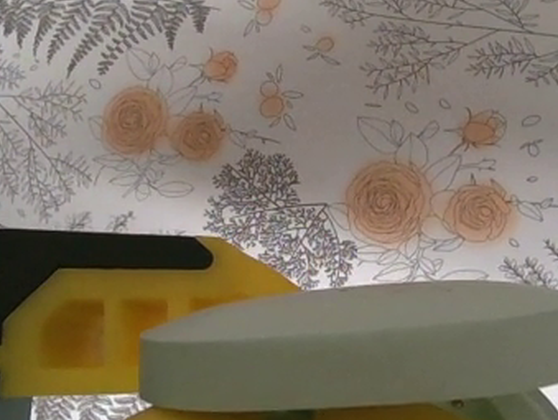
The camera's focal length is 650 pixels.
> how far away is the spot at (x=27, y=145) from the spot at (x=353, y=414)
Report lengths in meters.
~0.340m
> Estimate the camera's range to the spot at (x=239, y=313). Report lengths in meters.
~0.092m
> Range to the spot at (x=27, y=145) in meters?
~0.373m
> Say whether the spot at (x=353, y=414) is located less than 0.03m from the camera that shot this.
Nope
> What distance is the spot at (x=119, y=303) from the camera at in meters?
~0.106m
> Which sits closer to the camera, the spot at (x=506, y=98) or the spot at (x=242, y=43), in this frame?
The spot at (x=506, y=98)
